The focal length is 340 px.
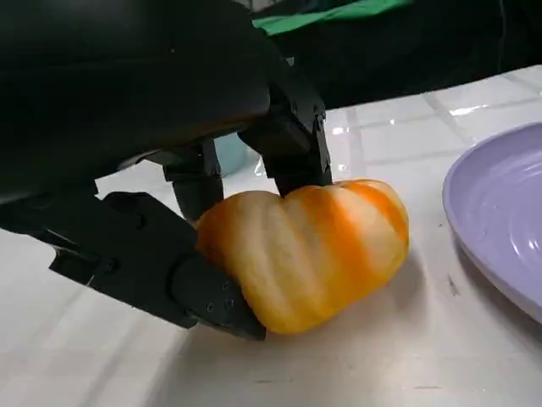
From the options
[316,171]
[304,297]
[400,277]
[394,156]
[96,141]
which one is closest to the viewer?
[96,141]

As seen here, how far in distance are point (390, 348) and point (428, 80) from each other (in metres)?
0.558

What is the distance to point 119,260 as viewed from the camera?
0.079 meters

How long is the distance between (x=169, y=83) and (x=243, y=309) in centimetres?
7.5

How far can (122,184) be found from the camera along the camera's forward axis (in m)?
0.367

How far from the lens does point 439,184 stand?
225 mm

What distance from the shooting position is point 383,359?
0.126 metres

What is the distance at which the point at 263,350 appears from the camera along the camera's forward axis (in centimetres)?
14.1

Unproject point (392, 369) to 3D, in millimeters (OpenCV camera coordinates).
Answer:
(43, 61, 122)

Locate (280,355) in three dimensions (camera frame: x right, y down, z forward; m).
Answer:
(0.002, 0.063, 0.137)

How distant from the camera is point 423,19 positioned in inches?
20.85

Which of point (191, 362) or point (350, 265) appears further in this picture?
point (191, 362)

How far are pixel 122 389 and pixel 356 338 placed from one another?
0.100 m

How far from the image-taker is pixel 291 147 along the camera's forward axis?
0.127m

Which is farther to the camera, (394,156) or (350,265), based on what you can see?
(394,156)

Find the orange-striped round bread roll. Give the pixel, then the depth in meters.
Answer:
[301,251], 0.114 meters

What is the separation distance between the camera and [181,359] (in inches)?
5.74

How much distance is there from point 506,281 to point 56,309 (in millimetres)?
229
